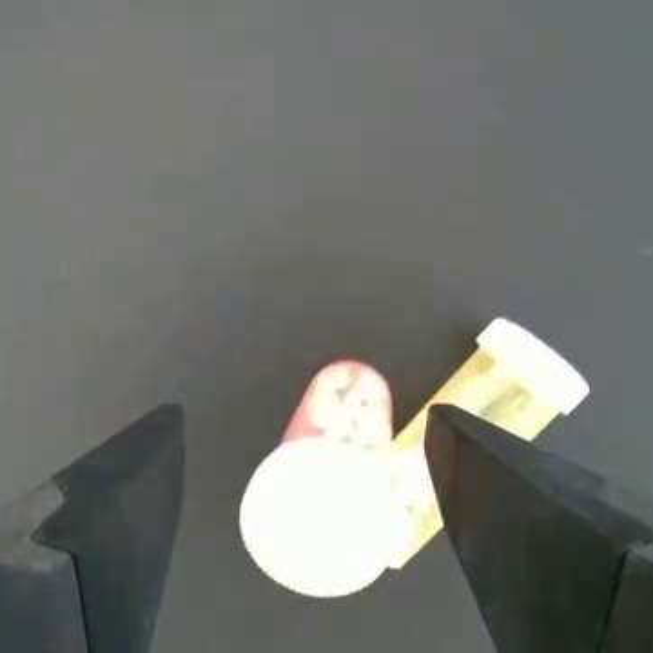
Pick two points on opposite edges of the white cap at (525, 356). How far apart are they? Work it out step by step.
True span ≈ 2.6 cm
Edges: (488, 327), (581, 402)
Span in pixels = sqrt((581 - 488)^2 + (402 - 327)^2) = 119 px
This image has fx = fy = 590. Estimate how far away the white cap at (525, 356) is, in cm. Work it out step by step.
Depth = focal length * true span / span in pixels = 590 * 2.6 / 119 = 12.9 cm
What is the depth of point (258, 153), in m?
0.155
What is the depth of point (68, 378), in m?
0.157
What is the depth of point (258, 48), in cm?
15.5
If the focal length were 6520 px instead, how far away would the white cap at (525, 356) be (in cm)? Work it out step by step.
Depth = focal length * true span / span in pixels = 6520 * 2.6 / 119 = 142.5 cm
